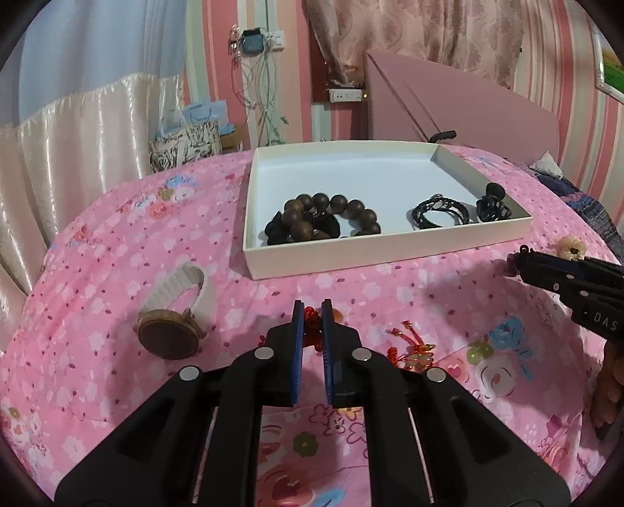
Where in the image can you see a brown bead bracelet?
[332,217]

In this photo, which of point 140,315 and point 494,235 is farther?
point 494,235

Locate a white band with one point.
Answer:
(172, 312)

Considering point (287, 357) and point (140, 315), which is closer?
point (287, 357)

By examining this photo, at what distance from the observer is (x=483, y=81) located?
86.1 centimetres

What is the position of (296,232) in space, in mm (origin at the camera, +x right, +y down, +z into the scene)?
(-12, -14, 198)

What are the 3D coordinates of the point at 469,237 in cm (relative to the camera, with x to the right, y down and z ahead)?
(15.4, -1.1, 20.0)

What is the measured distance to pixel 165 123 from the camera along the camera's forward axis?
2.105 ft

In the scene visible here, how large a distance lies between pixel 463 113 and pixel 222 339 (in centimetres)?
140.1

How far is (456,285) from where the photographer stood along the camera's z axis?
17.9 cm

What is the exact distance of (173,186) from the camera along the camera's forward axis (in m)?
0.311

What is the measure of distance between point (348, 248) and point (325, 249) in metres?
0.018

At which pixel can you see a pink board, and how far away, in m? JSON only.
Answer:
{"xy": [460, 101], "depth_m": 0.908}

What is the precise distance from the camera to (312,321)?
12.2cm

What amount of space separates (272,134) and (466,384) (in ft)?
3.631

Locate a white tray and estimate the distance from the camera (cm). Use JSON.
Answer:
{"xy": [324, 261], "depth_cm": 18.9}

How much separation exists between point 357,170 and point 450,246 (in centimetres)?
19.4

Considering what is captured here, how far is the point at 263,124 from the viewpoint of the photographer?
96.8 cm

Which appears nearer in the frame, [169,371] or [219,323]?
[169,371]

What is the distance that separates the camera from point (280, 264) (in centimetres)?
18.4

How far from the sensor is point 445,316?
15.7cm

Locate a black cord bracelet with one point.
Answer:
[439, 211]
